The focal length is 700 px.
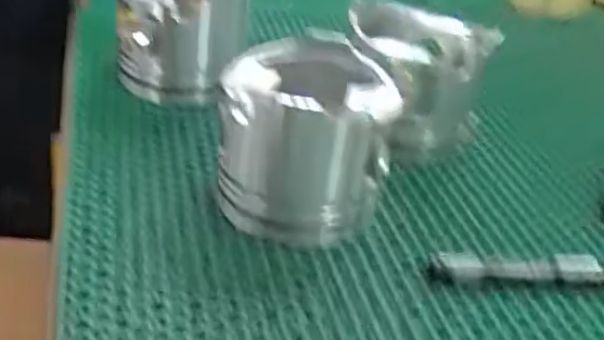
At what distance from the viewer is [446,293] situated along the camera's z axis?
1.379 feet

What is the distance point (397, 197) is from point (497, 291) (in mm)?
104

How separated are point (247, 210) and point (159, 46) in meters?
0.179

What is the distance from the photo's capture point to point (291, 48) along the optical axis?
1.543 feet

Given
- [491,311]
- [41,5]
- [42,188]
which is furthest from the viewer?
[42,188]

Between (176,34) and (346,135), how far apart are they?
0.629 feet

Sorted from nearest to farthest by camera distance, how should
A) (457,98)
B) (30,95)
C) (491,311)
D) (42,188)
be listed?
(491,311) → (457,98) → (30,95) → (42,188)

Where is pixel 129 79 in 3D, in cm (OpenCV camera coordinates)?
(-14.1, -7.4, 56.5)

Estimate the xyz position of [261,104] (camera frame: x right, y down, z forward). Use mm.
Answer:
(-24, -39, 416)

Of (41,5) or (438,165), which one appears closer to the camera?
(438,165)

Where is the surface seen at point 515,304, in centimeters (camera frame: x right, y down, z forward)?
(12.4, 7.9, 42.0)

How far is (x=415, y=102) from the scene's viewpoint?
20.30 inches

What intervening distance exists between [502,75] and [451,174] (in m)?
0.203

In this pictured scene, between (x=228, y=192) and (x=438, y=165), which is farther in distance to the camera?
(x=438, y=165)

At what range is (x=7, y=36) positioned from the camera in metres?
0.921

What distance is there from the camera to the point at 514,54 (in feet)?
2.354

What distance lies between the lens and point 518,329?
0.408 metres

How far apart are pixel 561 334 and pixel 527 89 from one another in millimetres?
357

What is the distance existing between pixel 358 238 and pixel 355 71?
0.354 ft

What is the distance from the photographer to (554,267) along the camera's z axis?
0.438m

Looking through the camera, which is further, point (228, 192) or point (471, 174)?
point (471, 174)

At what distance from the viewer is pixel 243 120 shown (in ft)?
1.372

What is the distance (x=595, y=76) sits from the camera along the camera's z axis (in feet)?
2.503
